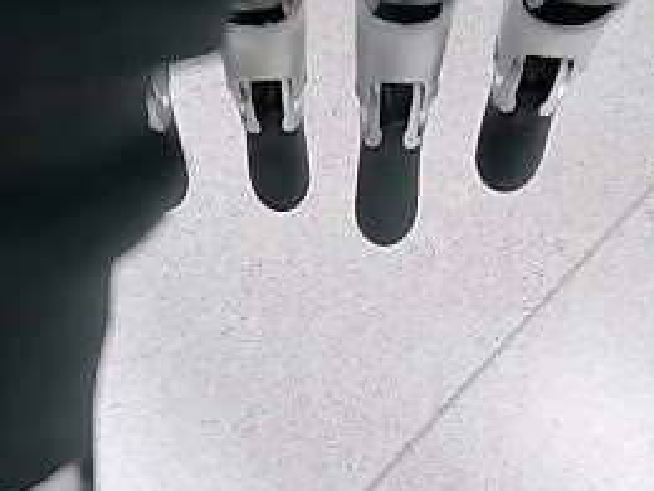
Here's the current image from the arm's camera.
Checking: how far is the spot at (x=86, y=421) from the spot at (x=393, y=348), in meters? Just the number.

0.526

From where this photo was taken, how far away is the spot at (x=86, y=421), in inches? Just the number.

2.8

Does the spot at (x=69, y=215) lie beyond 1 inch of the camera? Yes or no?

Yes.

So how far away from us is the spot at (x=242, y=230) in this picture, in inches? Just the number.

25.0

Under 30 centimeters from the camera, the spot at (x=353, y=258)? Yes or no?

No.

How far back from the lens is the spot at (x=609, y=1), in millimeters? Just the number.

124

